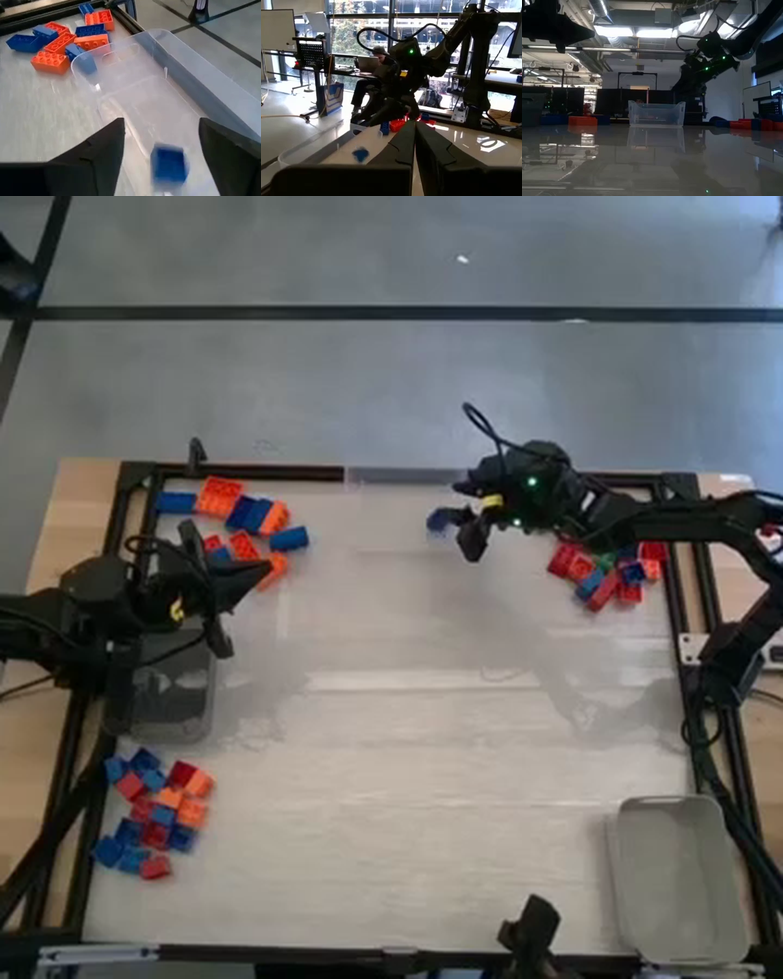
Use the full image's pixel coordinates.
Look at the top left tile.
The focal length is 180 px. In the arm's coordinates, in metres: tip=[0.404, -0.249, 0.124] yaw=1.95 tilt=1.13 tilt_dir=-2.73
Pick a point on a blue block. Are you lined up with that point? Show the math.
Blue block: at (167, 162)
Spot straight below the gripper: (159, 189)
Error right in the image ≈ 0.011 m
Error up in the image ≈ 0.016 m
Image right, in the arm's axes = (cos(yaw), sin(yaw)) = (cos(1.95), sin(1.95)) = (-0.370, 0.929)
Image up, in the arm's axes = (-sin(yaw), cos(yaw)) = (-0.929, -0.370)
Move = error right × image right + error up × image up = 0.011 × (-0.370, 0.929) + 0.016 × (-0.929, -0.370) = (-0.019, 0.004) m
Target = tip + move = (0.404, -0.249) + (-0.019, 0.004) = (0.385, -0.245) m
Length of the move = √((-0.019)² + 0.004²) = 0.019 m
Lined up (within 0.02 m)? 0.019 < 0.02, so yes
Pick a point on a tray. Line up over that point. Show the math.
Tray: at (214, 98)
Spot straight below the gripper: (159, 189)
Error right in the image ≈ 0.079 m
Error up in the image ≈ 0.101 m
Image right, in the arm's axes = (cos(yaw), sin(yaw)) = (cos(1.95), sin(1.95)) = (-0.370, 0.929)
Image up, in the arm's axes = (-sin(yaw), cos(yaw)) = (-0.929, -0.370)
Move = error right × image right + error up × image up = 0.079 × (-0.370, 0.929) + 0.101 × (-0.929, -0.370) = (-0.123, 0.036) m
Target = tip + move = (0.404, -0.249) + (-0.123, 0.036) = (0.281, -0.213) m
Length of the move = √((-0.123)² + 0.036²) = 0.128 m
Already lined up (within 0.02 m)? 0.128 ≥ 0.02, so no
